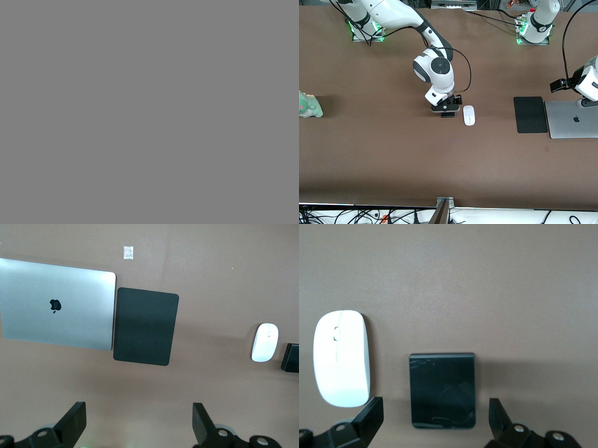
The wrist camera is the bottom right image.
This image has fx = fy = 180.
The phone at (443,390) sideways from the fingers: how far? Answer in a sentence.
The side offset from the fingertips to the phone at (443,390) works out to 0.4 cm right.
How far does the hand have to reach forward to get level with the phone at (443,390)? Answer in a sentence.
The approach depth from the fingertips to the phone at (443,390) is about 3.2 cm.
